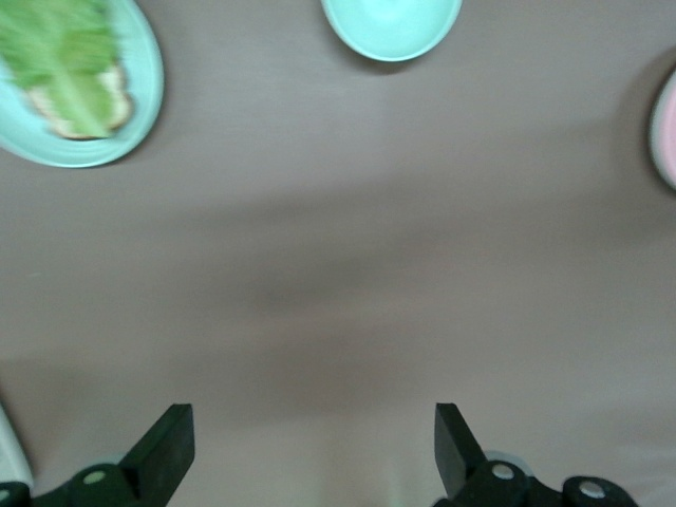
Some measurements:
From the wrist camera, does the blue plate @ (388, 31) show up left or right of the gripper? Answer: right
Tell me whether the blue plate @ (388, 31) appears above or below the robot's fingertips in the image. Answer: above
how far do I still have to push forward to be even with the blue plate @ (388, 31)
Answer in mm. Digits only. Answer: 300
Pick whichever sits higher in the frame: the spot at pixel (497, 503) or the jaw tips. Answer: the jaw tips
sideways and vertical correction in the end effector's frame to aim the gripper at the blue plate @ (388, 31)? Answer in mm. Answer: right 60; up 282
